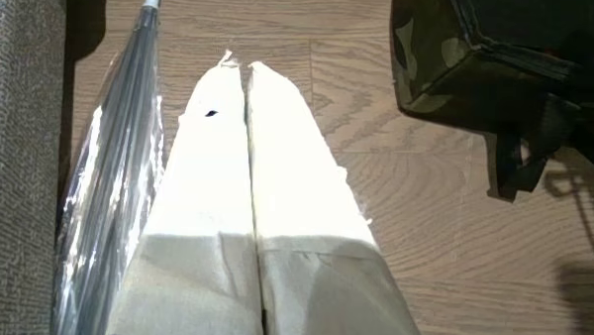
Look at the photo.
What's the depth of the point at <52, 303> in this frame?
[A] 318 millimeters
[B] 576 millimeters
B
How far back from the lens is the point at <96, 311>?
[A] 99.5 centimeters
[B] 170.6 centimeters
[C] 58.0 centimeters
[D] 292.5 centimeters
C
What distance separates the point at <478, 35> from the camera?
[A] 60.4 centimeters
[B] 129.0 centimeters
A
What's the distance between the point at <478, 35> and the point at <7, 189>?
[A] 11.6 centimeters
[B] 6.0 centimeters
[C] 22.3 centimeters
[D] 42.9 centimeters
D
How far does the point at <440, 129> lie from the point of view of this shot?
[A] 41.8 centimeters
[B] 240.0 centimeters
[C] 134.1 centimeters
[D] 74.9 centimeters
D
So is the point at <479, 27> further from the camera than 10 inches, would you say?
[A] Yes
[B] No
A
